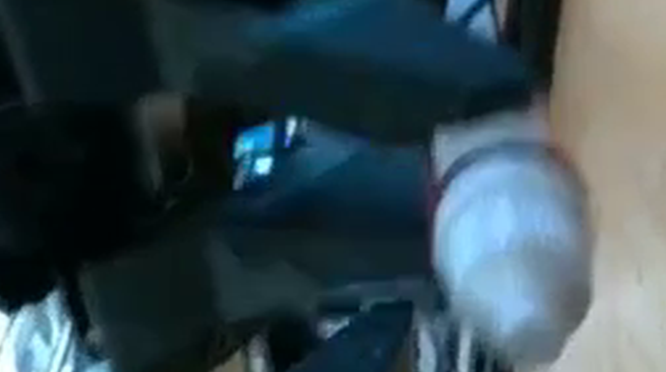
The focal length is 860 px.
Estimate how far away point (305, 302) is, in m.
0.14
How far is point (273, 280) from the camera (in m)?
0.14
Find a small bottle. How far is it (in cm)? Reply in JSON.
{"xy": [511, 222], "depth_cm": 9.5}
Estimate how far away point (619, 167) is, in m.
0.52
